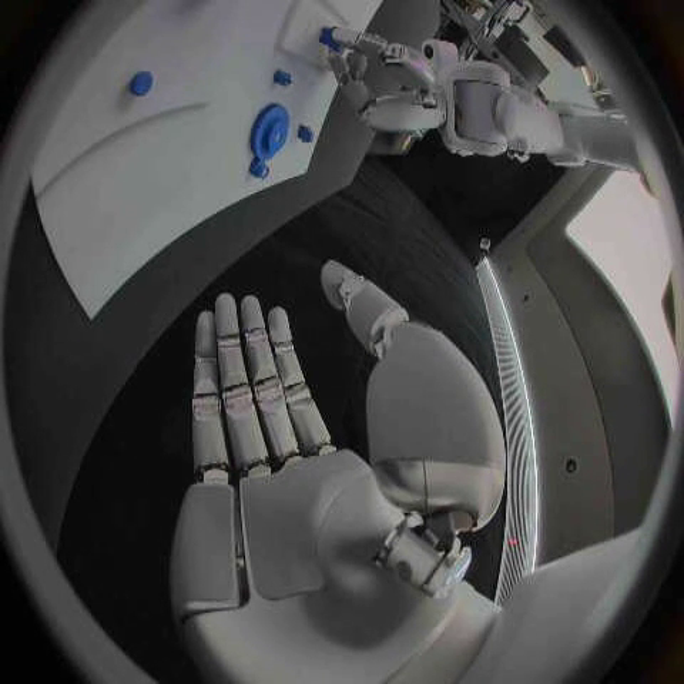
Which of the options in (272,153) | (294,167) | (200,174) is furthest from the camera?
(294,167)

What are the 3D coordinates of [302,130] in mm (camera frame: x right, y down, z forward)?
(-50, -252, 219)

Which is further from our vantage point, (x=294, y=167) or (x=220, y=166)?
(x=294, y=167)

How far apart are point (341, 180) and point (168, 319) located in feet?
1.972

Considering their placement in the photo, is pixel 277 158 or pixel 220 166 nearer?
pixel 220 166

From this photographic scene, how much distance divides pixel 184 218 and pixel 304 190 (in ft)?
1.000

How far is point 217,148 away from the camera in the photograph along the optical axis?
0.133 meters

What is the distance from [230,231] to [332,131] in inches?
10.79

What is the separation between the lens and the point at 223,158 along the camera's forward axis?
14.8 centimetres

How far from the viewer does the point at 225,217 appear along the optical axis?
0.218 metres

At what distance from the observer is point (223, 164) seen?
0.502 feet

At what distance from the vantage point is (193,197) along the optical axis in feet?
0.470

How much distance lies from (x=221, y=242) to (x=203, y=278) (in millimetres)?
51

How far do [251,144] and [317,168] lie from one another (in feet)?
0.821

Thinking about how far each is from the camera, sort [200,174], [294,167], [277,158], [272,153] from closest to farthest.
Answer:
[200,174]
[272,153]
[277,158]
[294,167]

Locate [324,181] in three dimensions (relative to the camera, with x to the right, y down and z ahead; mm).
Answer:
(-32, -346, 455)

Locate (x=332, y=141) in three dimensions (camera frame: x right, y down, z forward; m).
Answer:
(-0.007, -0.355, 0.341)

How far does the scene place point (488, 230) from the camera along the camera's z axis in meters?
2.266

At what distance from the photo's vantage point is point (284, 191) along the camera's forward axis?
31.5cm

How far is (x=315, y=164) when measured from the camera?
0.352 m

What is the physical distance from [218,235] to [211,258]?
0.100ft

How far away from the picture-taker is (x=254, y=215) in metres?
0.279

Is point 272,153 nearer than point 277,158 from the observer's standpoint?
Yes
